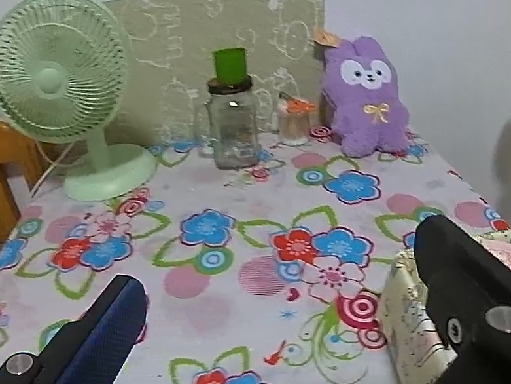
To put a marker next to the green desk fan on the side nearest the purple plush rabbit, should it go on the right or left of the green desk fan in the photo?
Answer:
right
Suppose the picture is spun 180°: on which side of the purple plush rabbit does the green desk fan land, right or left?
Answer:
right
In 'the green desk fan is ___ the camera than the purple plush rabbit', which phrase, farther from or closer to, would make the sentence right?
Answer:
closer to
